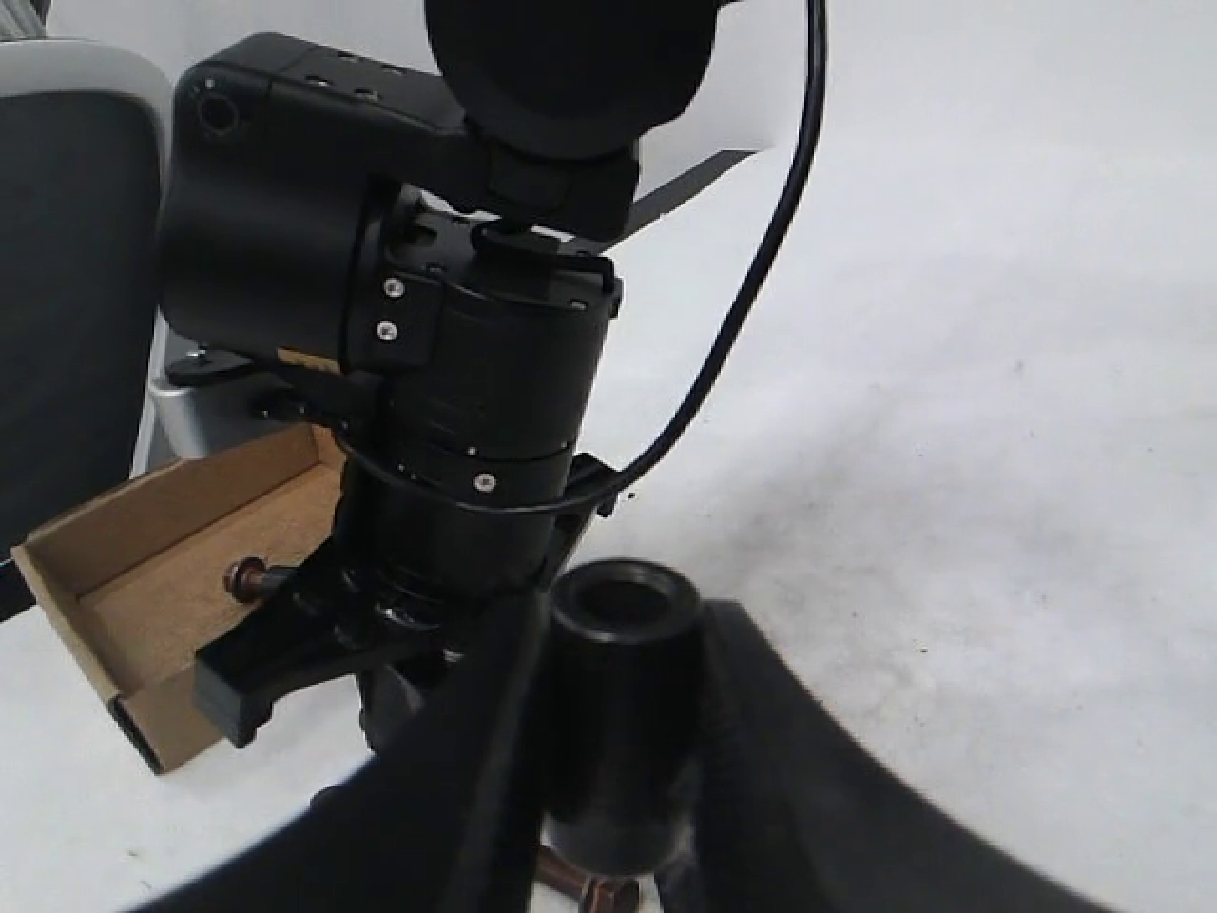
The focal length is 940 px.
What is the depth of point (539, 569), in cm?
28.6
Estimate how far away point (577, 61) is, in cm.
20.4
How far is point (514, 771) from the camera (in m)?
0.082
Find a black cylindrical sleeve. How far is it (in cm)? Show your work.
Position in the image: (620, 659)
Edges: (622, 876), (627, 562)
Span in pixels = √((627 − 622)² + (876 − 562)²) = 314 px
True span ≈ 3.7 cm
Distance = focal length × true span / span in pixels = 940 × 3.7 / 314 = 11.1 cm
